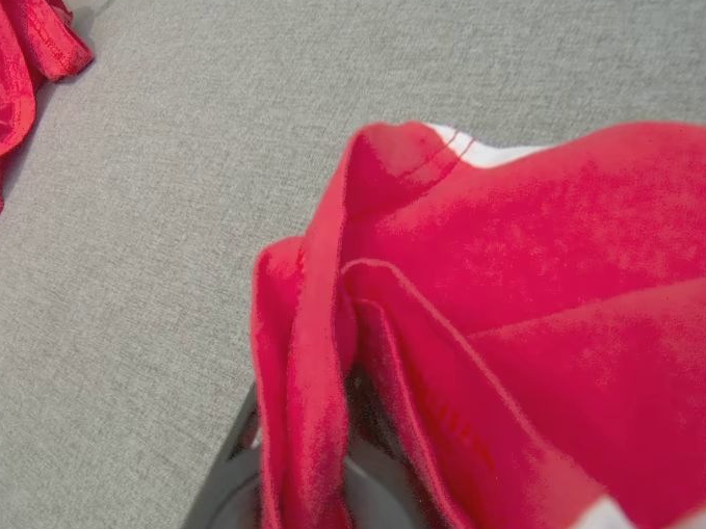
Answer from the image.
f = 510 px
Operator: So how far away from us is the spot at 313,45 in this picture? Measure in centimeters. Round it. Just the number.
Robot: 24
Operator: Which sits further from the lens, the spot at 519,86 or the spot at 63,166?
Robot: spot at 63,166
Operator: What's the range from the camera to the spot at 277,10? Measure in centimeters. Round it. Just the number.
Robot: 26
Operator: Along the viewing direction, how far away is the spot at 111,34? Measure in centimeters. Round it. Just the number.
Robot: 34
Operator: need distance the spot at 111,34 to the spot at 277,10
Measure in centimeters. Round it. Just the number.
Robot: 14
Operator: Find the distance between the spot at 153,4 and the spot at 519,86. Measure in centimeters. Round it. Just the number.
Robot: 26
